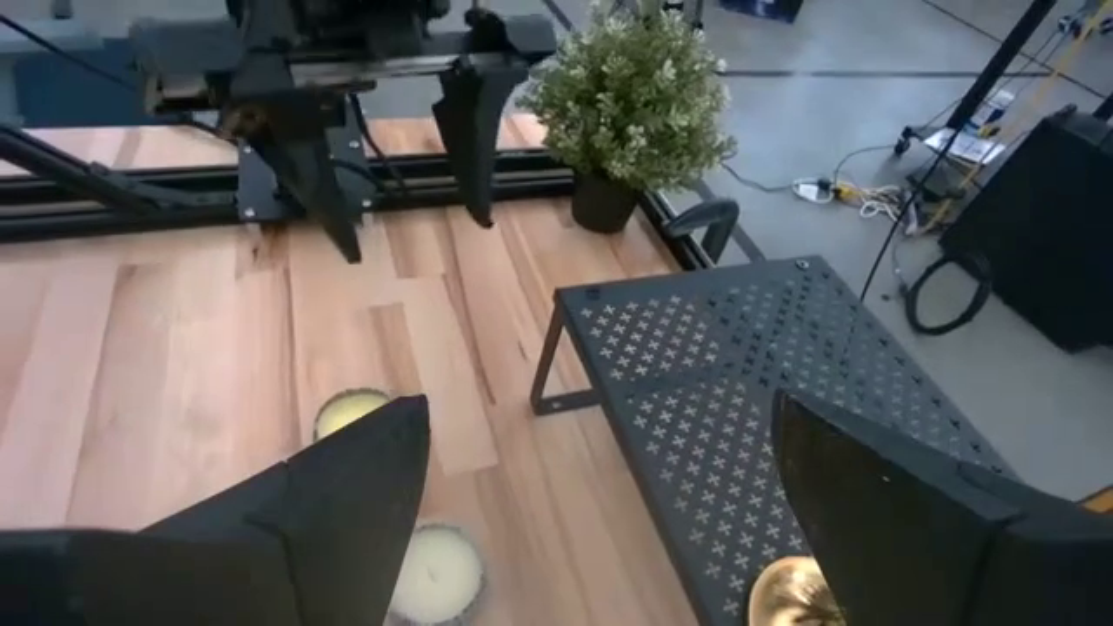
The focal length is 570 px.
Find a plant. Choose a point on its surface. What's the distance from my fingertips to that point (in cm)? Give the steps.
Where the fingertips would meet: at (606, 412), depth ≈ 10.9 cm
Plant: at (628, 96), depth ≈ 48.5 cm
Forward = object depth - fingertip depth = 48.5 - 10.9 = 37.6 cm
Right of the fingertips ≈ 5.6 cm
Down from the fingertips ≈ -20.7 cm
Distance = √(forward² + right² + down²) = √(37.6² + 5.6² + (-20.7)²) = 43.3 cm
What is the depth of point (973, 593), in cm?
6.3
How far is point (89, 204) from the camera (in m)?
0.51
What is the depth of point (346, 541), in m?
0.07
